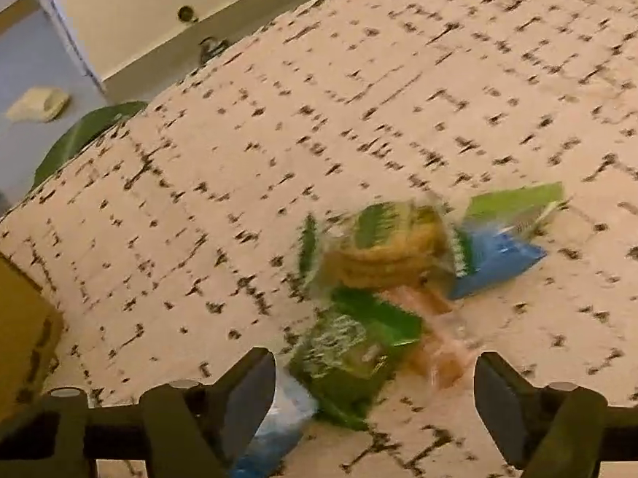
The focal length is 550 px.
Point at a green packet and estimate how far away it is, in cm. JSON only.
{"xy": [360, 339], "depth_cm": 20.5}
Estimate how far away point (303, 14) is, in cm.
39.4
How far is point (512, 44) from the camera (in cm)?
33.0
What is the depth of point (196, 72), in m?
0.375
